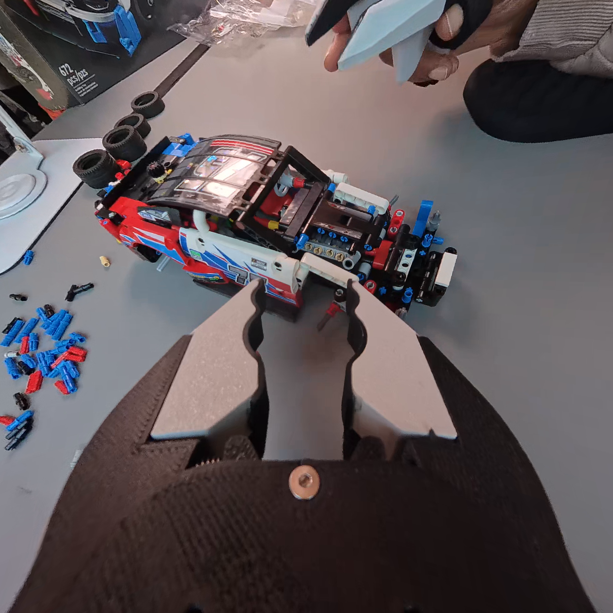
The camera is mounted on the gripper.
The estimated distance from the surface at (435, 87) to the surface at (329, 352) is 33 cm.
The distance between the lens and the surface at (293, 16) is 39 cm.
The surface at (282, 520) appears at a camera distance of 5 cm.
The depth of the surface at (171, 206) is 18 cm.
